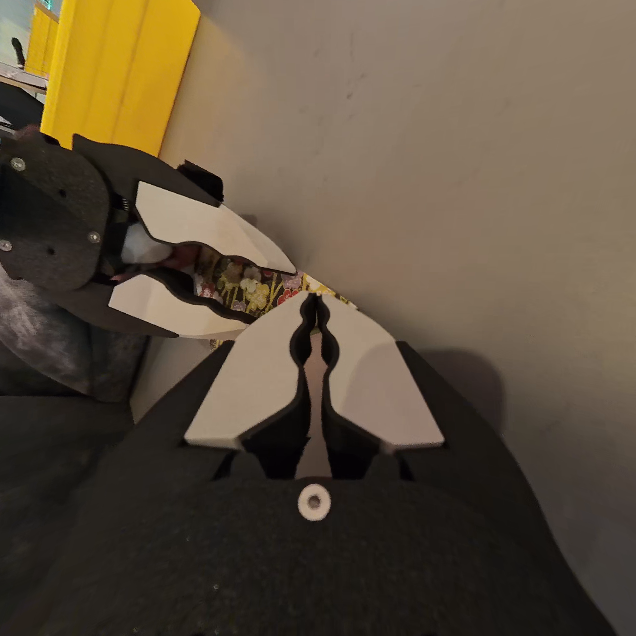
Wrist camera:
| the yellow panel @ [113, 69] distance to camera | 29.5 centimeters |
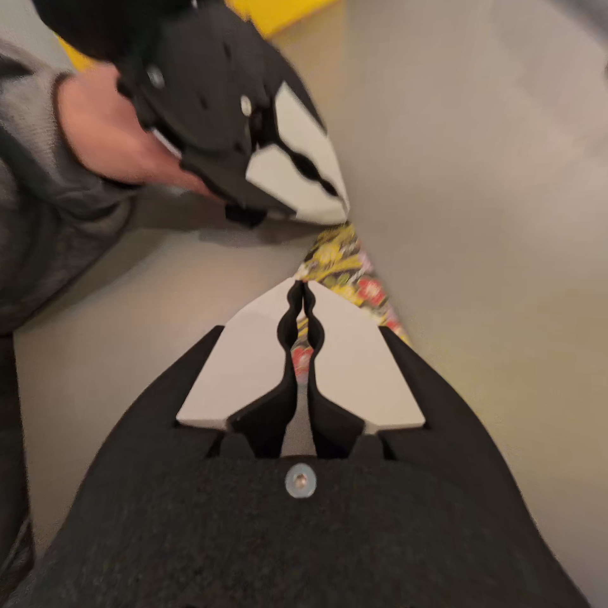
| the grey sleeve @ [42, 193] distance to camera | 17.9 centimeters |
